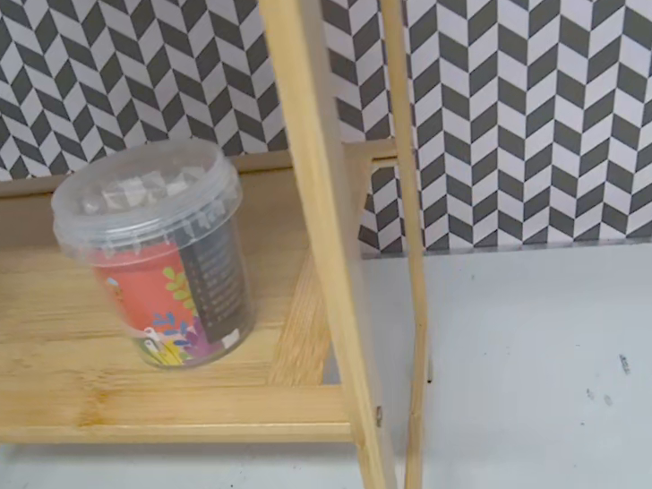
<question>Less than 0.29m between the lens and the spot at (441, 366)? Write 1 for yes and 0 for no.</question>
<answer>0</answer>
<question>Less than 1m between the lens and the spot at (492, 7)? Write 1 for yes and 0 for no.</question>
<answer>1</answer>
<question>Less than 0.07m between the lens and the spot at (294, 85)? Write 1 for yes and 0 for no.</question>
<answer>0</answer>
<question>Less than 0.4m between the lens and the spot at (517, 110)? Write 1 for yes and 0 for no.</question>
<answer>0</answer>
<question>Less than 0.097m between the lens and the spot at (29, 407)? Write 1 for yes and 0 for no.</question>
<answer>0</answer>
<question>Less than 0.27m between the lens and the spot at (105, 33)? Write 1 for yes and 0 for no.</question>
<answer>0</answer>
